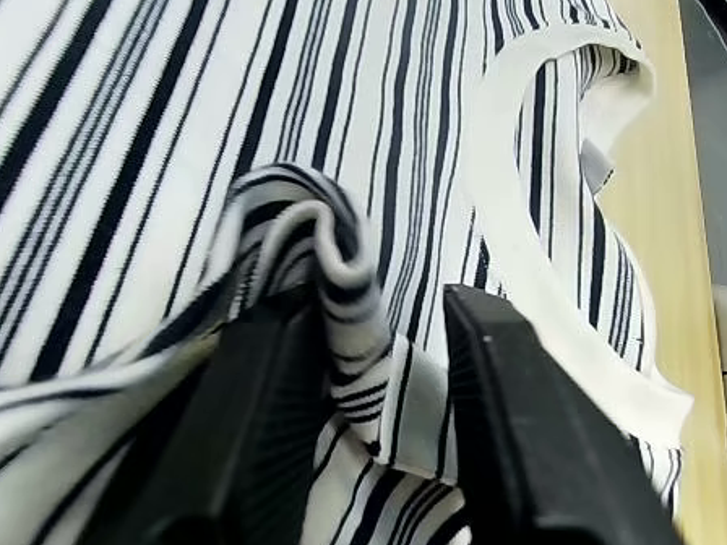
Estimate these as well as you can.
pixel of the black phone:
not visible
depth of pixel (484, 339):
7.0 cm
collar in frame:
yes
